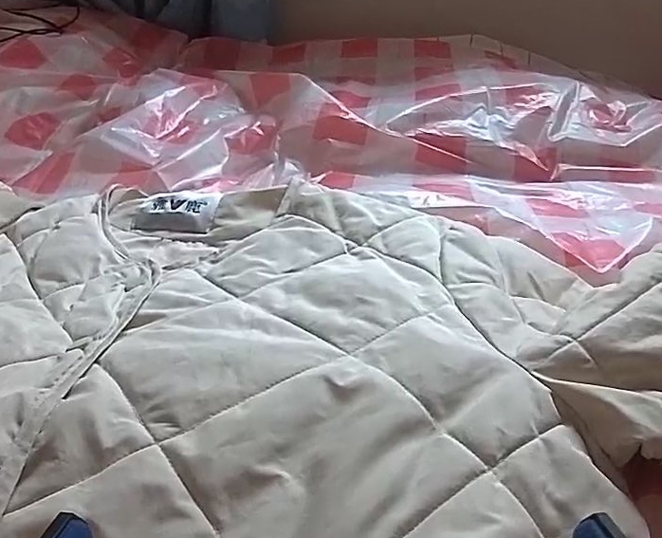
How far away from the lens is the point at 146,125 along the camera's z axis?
60.8cm

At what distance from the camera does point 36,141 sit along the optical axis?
63.4 centimetres

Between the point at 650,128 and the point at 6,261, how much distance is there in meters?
0.692

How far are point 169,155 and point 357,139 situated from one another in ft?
0.622

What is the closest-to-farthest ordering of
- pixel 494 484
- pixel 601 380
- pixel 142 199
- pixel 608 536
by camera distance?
pixel 608 536, pixel 494 484, pixel 601 380, pixel 142 199

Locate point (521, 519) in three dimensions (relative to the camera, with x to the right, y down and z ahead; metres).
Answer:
(0.070, 0.089, 0.191)

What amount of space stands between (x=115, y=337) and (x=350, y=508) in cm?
16.0

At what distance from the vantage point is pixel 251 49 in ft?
2.875

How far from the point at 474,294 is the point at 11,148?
0.566 metres

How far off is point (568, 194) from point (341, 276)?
0.311 meters

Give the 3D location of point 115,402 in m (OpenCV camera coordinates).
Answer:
(-0.095, 0.057, 0.240)

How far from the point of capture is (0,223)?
42.7 centimetres

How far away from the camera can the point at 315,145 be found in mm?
584

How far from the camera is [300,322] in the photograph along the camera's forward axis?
30.8 centimetres

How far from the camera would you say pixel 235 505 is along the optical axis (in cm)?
20.2

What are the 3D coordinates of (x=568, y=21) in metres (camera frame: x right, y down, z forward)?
(0.410, -0.447, 0.909)

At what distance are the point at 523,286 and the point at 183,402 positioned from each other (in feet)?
0.717

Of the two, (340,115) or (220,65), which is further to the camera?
(220,65)

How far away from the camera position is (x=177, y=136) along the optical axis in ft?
2.017

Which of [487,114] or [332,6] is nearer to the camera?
[487,114]

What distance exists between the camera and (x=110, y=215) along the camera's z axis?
1.505 feet

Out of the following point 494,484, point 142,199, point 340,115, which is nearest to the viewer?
point 494,484
